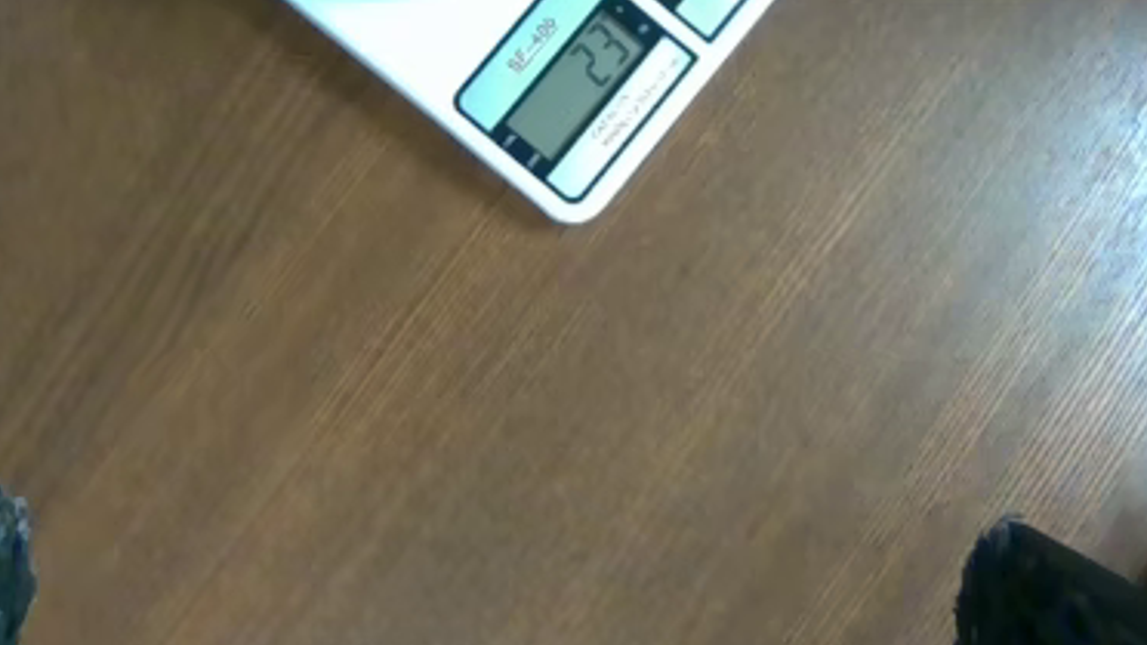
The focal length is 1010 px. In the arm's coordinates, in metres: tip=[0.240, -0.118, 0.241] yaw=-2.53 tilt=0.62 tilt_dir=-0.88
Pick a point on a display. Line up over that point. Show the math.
Display: pixel (593, 63)
Where the gripper would land: (551, 432)
Error right in the image: about 0.015 m
Error up in the image: about 0.124 m
Image right, in the arm's axes = (cos(yaw), sin(yaw)) = (cos(-2.53), sin(-2.53)) = (-0.819, -0.574)
Image up, in the arm's axes = (-sin(yaw), cos(yaw)) = (0.574, -0.819)
Move = error right * image right + error up * image up = 0.015 * (-0.819, -0.574) + 0.124 * (0.574, -0.819) = (0.059, -0.110) m
Goal = tip + move = (0.240, -0.118) + (0.059, -0.110) = (0.299, -0.228) m
Distance to move = sqrt(0.059^2 + (-0.110)^2) = 0.125 m
Lined up to begin with (within 0.02 m)? 0.125 >= 0.02, so no
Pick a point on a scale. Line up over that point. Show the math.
Scale: pixel (547, 13)
Where the gripper would land: (551, 432)
Error right in the image: about 0.000 m
Error up in the image: about 0.141 m
Image right, in the arm's axes = (cos(yaw), sin(yaw)) = (cos(-2.53), sin(-2.53)) = (-0.819, -0.574)
Image up, in the arm's axes = (-sin(yaw), cos(yaw)) = (0.574, -0.819)
Move = error right * image right + error up * image up = 0.000 * (-0.819, -0.574) + 0.141 * (0.574, -0.819) = (0.081, -0.115) m
Goal = tip + move = (0.240, -0.118) + (0.081, -0.115) = (0.321, -0.233) m
Distance to move = sqrt(0.081^2 + (-0.115)^2) = 0.141 m
Lined up to begin with (within 0.02 m)? 0.141 >= 0.02, so no
